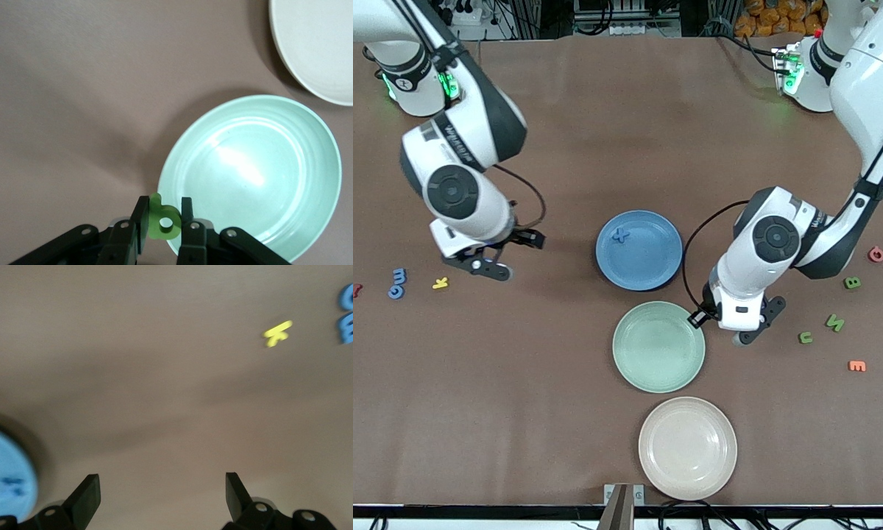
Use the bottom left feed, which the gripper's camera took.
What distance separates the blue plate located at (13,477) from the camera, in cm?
30.7 cm
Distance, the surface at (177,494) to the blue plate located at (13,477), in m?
0.247 m
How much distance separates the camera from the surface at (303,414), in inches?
13.0 in
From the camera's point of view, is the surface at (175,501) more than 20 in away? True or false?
false
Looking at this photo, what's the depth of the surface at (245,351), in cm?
28.8 cm
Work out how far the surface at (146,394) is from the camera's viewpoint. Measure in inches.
11.5 in
